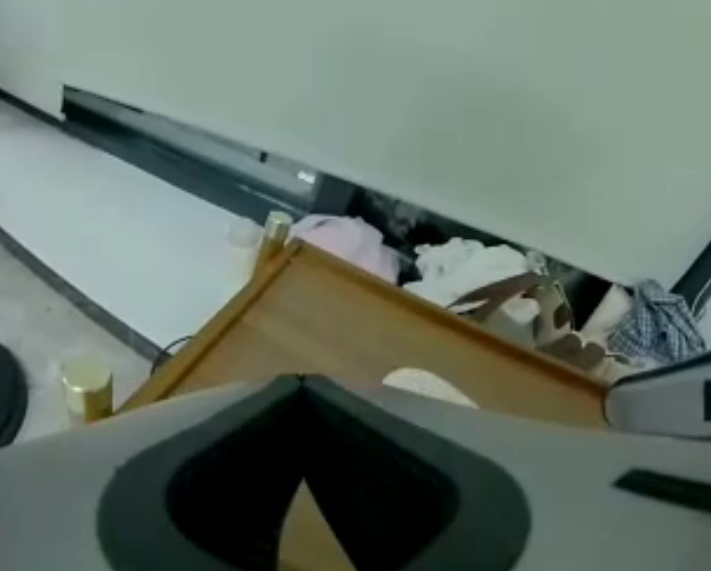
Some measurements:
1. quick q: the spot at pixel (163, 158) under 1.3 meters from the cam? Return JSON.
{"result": true}
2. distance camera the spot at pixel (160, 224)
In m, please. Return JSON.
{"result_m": 0.780}
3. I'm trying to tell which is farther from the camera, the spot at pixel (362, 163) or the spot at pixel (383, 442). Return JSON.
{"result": "spot at pixel (362, 163)"}
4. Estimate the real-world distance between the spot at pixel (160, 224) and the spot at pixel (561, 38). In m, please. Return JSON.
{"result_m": 0.953}
